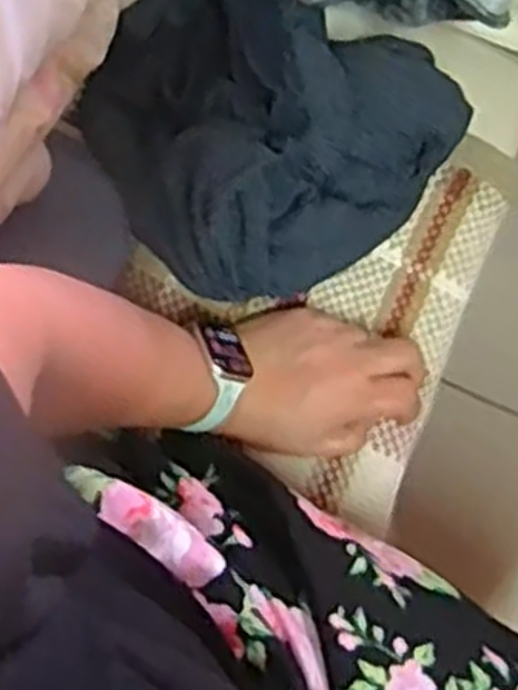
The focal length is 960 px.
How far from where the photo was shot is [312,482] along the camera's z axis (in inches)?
26.14

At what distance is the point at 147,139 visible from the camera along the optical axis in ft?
1.969

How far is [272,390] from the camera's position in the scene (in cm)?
61.6

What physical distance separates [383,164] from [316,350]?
127 millimetres

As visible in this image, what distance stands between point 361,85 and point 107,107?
166mm

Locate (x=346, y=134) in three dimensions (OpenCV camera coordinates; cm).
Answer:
(5.5, -13.2, 59.5)

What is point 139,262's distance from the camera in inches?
25.75

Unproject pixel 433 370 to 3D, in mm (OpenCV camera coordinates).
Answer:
(118, 15, 672)

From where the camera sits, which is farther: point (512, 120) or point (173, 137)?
point (512, 120)

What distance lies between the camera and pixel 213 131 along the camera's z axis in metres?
0.575

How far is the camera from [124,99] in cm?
60.0

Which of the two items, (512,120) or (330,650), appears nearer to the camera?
(330,650)

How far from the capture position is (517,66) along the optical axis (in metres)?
0.682

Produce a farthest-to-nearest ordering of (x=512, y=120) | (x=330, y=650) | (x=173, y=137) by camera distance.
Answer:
1. (x=512, y=120)
2. (x=173, y=137)
3. (x=330, y=650)

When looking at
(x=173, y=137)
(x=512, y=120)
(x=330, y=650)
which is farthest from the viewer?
(x=512, y=120)

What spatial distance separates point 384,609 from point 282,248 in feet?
0.728

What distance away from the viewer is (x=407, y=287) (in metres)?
0.663

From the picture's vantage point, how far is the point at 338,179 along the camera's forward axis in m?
0.615

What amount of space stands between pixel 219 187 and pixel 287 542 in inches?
8.16

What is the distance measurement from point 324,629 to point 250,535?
0.198ft

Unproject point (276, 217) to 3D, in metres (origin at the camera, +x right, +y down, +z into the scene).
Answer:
(0.011, -0.081, 0.609)

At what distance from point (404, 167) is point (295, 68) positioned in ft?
0.321
